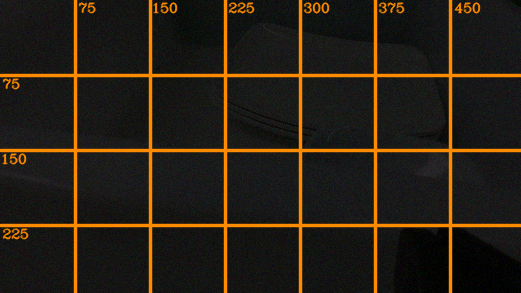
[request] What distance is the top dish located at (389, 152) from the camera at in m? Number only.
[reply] 0.322
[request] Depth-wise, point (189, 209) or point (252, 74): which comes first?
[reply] point (189, 209)
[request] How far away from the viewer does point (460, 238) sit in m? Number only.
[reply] 0.104
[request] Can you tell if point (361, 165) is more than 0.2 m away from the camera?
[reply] yes
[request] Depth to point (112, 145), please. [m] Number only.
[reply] 0.145
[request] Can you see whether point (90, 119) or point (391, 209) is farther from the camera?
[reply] point (90, 119)
